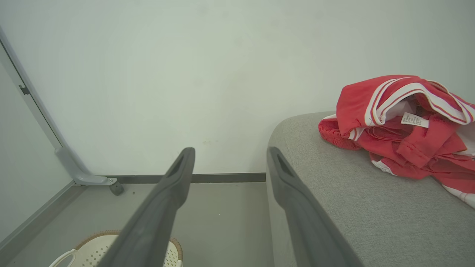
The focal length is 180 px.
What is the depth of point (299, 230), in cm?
6.7
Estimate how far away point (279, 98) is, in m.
0.590
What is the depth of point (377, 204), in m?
0.243
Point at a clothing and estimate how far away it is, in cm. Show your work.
Pixel: (404, 130)
Edges: (393, 174), (431, 81)
Apparent span = sqrt((431 - 393)**2 + (174 - 81)**2) = 100 px
True span ~ 14.1 cm
Distance from the camera = focal length * true span / apparent span = 180 * 14.1 / 100 = 25.4 cm
